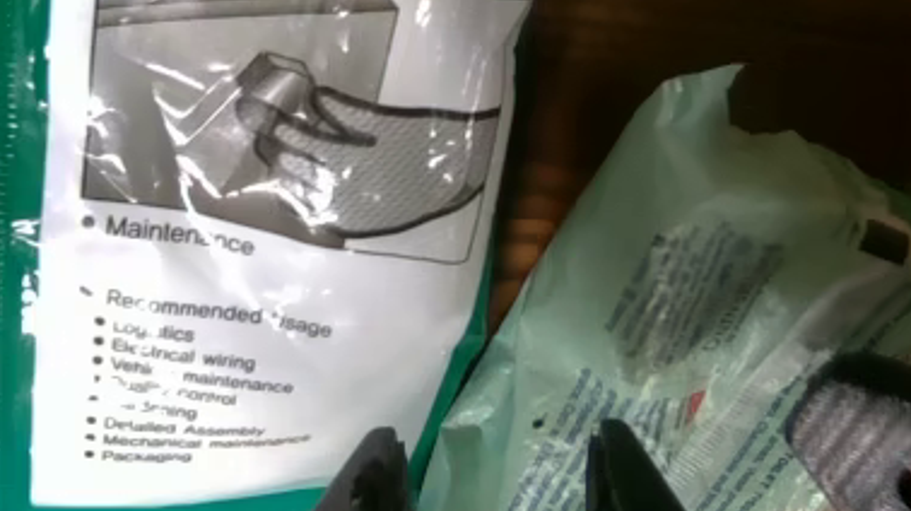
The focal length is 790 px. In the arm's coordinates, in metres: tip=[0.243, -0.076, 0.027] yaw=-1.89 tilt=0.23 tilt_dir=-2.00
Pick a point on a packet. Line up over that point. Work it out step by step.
Packet: at (743, 261)
Spot straight below the gripper: (454, 339)
Error right in the image ≈ 0.039 m
Error up in the image ≈ 0.015 m
Image right, in the arm's axes = (cos(yaw), sin(yaw)) = (cos(-1.89), sin(-1.89)) = (-0.314, -0.949)
Image up, in the arm's axes = (-sin(yaw), cos(yaw)) = (0.949, -0.314)
Move = error right × image right + error up × image up = 0.039 × (-0.314, -0.949) + 0.015 × (0.949, -0.314) = (0.002, -0.042) m
Goal = tip + move = (0.243, -0.076) + (0.002, -0.042) = (0.245, -0.118) m
Distance to move = √(0.002² + (-0.042)²) = 0.042 m
Lined up already (within 0.02 m)? 0.042 ≥ 0.02, so no
